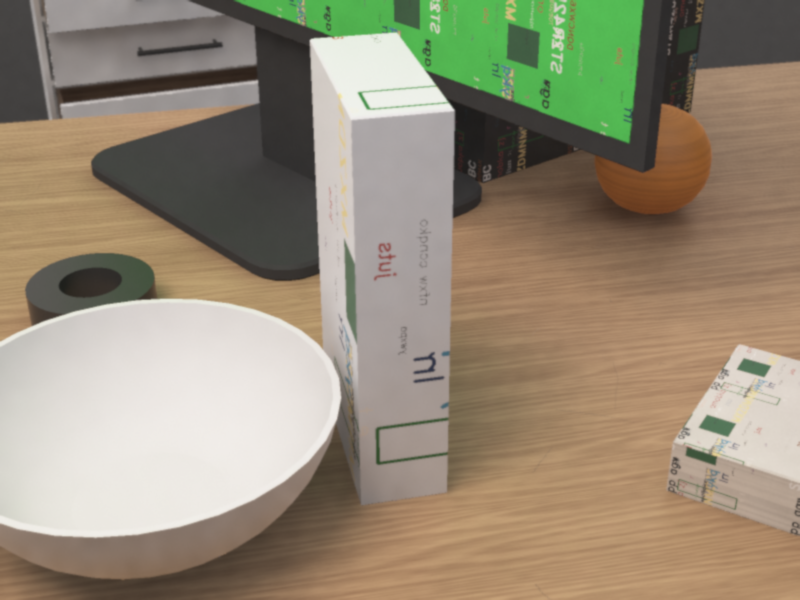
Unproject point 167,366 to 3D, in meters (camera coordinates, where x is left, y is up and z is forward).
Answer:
(0.104, -0.030, 0.530)

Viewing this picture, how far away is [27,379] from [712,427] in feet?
0.943

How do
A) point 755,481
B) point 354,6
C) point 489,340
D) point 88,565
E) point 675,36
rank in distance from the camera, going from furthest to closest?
point 675,36
point 354,6
point 489,340
point 755,481
point 88,565

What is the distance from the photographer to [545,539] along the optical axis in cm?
47.0

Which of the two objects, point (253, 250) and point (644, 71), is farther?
point (253, 250)

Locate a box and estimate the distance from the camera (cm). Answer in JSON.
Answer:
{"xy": [385, 258], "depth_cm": 43.3}

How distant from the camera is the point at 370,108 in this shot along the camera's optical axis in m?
0.410

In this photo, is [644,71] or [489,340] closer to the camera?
[644,71]

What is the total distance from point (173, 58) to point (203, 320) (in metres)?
1.981

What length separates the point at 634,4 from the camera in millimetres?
499

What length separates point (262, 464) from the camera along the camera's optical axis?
49.8cm

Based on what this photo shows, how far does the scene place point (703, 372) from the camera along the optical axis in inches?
22.55

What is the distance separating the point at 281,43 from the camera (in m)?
0.719

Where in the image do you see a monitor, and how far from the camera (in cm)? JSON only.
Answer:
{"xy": [470, 55], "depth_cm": 58.4}

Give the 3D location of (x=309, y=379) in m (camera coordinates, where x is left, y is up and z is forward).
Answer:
(0.038, -0.033, 0.496)

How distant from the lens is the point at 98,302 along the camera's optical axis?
0.595 metres

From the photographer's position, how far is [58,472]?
1.632ft

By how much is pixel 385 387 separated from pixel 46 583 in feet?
0.485

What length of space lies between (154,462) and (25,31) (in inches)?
131.49
